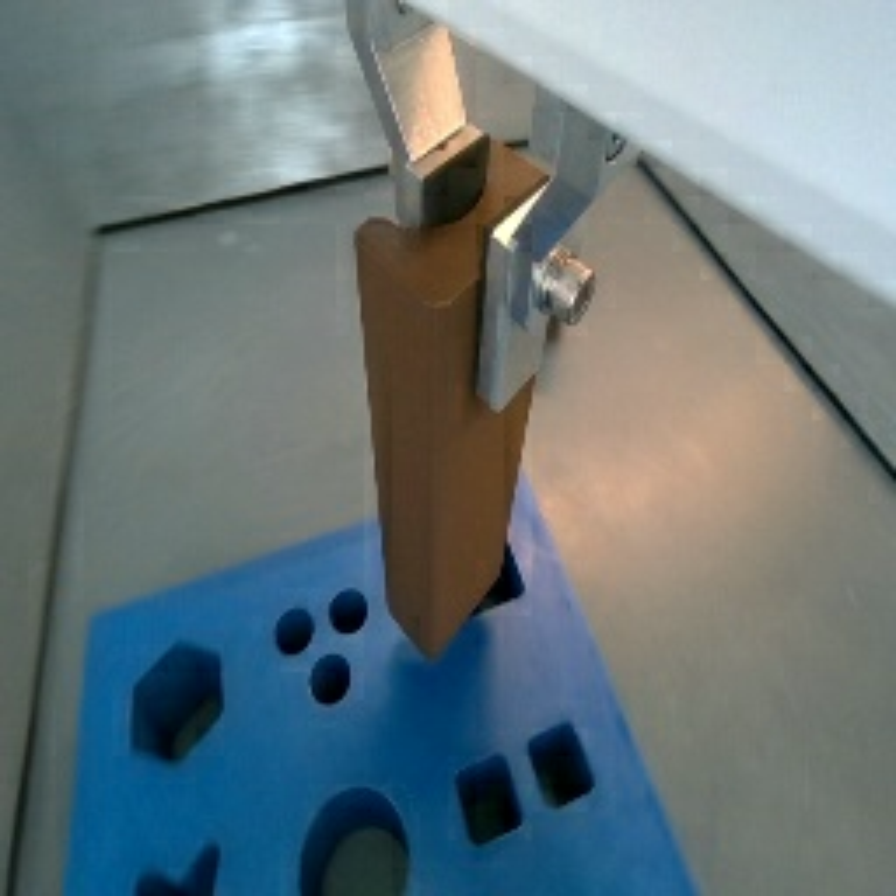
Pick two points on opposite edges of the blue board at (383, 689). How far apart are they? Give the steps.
Physical span ~ 23.7 cm
Endpoints: (85, 689), (610, 689)
Apparent span = 610 - 85 = 525 px
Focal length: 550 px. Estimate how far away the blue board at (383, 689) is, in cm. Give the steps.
Distance = focal length * physical span / apparent span = 550 * 23.7 / 525 = 24.8 cm
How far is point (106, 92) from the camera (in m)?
0.485
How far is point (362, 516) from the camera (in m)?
0.353
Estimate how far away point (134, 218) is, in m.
0.524
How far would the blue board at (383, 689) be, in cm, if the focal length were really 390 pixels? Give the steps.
Distance = focal length * physical span / apparent span = 390 * 23.7 / 525 = 17.6 cm
